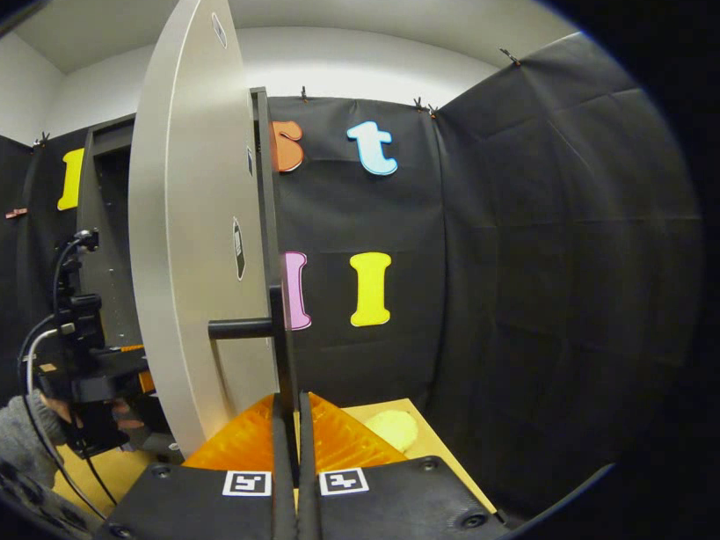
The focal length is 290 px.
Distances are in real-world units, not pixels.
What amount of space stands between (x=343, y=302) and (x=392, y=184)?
0.502m

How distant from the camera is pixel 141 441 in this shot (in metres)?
0.357

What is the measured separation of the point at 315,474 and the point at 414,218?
3.287ft

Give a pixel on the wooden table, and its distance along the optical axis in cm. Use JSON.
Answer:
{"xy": [425, 446], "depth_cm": 52.1}

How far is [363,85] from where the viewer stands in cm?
97.5

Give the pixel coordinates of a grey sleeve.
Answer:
(11, 428)

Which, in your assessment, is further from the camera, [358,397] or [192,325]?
[358,397]

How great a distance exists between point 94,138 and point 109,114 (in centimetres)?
79.0

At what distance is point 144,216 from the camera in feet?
0.203

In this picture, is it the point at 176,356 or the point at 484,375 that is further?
the point at 484,375

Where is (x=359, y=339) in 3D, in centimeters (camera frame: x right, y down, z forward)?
(0.4, 26.0, 92.5)

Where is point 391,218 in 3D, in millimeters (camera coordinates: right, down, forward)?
(115, -199, 966)

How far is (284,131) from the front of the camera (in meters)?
0.823

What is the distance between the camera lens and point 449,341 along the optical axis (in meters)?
1.019

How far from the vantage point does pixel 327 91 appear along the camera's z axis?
3.032 feet

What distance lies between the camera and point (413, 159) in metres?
1.016

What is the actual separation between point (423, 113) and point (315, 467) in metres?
1.343

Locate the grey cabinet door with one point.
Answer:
(188, 236)

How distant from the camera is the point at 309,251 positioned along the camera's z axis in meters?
0.862

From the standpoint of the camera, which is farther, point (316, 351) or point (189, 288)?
point (316, 351)

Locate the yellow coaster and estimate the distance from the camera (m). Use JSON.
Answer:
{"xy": [393, 426], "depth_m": 0.523}
